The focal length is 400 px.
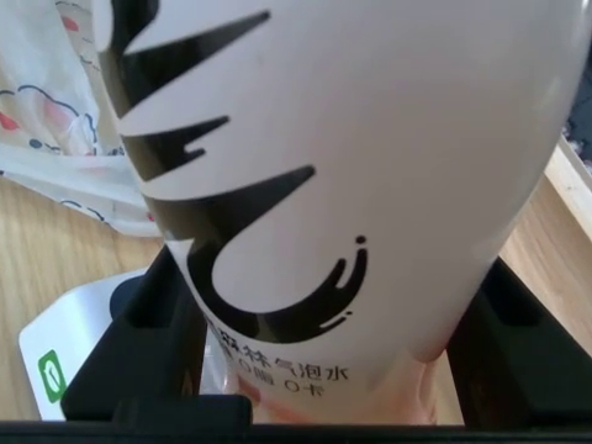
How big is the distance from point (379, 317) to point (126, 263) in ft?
0.63

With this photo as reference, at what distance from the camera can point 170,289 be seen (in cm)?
9.1

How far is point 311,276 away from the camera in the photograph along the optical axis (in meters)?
0.06

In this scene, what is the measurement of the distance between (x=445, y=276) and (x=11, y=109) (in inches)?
9.79

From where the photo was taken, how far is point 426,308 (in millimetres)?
72

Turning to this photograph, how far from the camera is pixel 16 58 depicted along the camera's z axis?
9.39 inches

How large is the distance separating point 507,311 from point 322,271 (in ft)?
0.16

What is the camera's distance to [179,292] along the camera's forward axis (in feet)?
0.29

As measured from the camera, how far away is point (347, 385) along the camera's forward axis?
0.263 feet

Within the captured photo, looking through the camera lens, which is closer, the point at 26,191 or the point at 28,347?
the point at 28,347

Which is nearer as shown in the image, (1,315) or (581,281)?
(1,315)

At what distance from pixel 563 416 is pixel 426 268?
32 millimetres

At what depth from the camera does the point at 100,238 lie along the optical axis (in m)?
0.22

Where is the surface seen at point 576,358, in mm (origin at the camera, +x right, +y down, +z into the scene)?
(51, 25, 73)

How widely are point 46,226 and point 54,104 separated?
82 mm

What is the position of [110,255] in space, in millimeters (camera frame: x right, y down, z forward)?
(-103, 19, 223)

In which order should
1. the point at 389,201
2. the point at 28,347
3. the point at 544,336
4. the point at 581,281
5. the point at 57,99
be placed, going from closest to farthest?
the point at 389,201 → the point at 544,336 → the point at 28,347 → the point at 57,99 → the point at 581,281

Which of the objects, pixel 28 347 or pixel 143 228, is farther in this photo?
pixel 143 228

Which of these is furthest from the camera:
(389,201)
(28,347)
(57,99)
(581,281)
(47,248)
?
(581,281)

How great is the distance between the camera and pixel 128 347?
0.07 meters

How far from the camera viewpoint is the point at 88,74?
10.77 inches

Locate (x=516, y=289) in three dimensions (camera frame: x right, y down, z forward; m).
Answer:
(0.048, 0.015, 0.089)

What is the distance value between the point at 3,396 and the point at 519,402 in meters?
0.19
